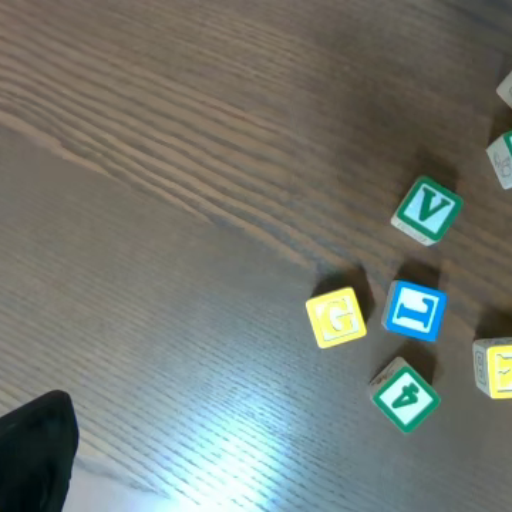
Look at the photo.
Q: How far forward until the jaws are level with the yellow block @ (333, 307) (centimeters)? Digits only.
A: 16.4
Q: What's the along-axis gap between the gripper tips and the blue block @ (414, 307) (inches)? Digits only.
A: 6.3
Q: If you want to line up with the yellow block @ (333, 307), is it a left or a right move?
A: right
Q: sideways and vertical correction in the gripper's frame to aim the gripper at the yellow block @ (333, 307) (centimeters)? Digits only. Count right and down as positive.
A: +2.4, +7.7
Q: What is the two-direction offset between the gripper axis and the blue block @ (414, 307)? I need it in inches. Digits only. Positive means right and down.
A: +2.8, +2.9
